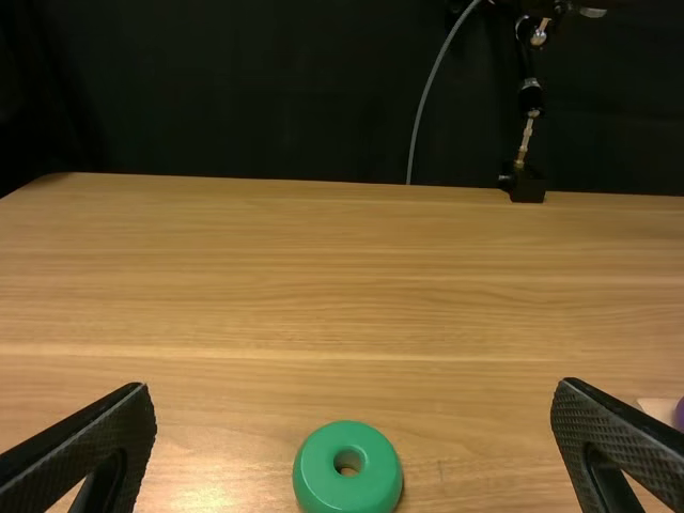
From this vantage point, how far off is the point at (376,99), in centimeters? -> It's about 65cm away.
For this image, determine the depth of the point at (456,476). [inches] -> It's roughly 9in from the lens.
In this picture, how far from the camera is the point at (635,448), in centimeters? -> Around 6cm.
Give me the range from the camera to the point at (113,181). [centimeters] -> Its depth is about 57cm.
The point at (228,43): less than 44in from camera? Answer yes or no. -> yes
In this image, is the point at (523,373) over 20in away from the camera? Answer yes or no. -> no
